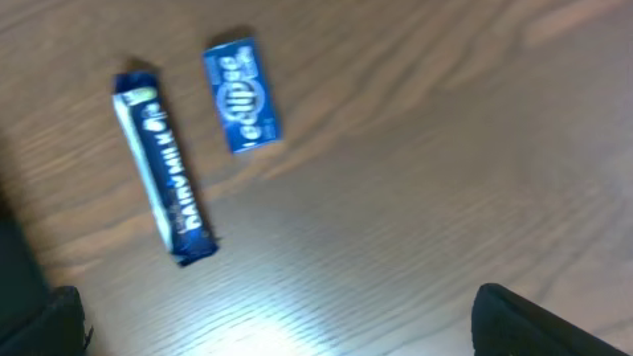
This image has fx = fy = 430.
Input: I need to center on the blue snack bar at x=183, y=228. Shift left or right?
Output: Pretty sure it's left.
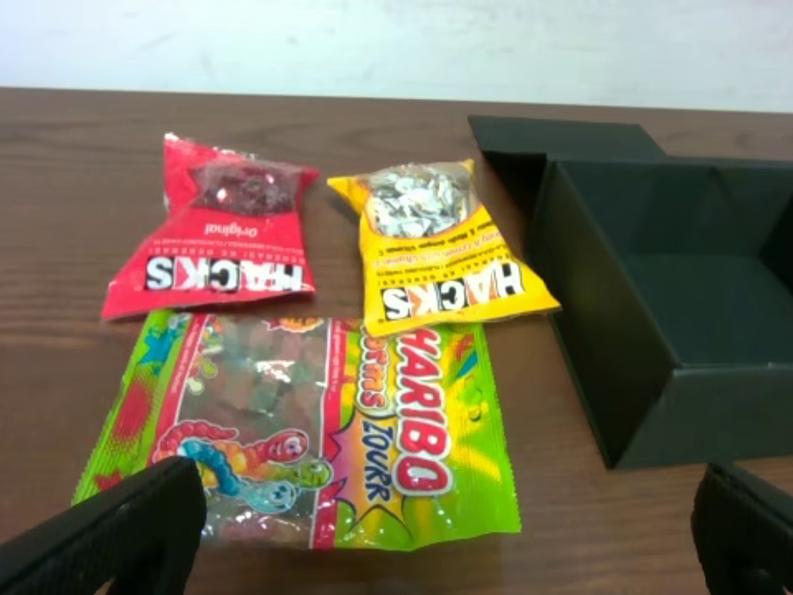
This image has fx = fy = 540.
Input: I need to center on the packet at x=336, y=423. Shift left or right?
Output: Pretty sure it's left.
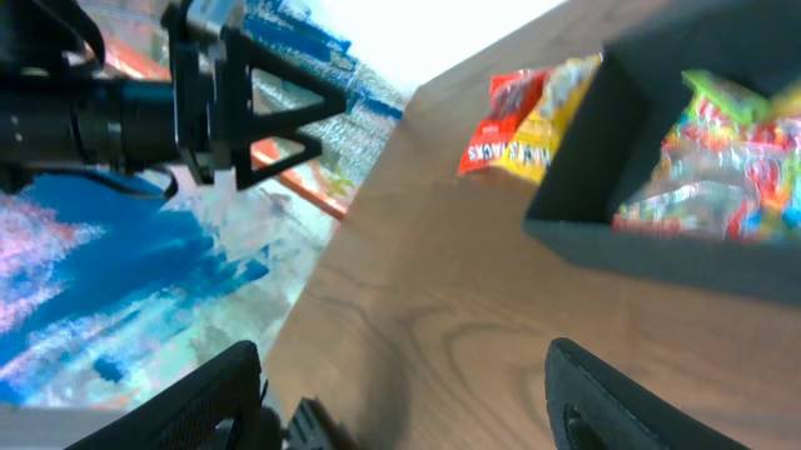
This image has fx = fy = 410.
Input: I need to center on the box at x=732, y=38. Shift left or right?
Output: Pretty sure it's right.
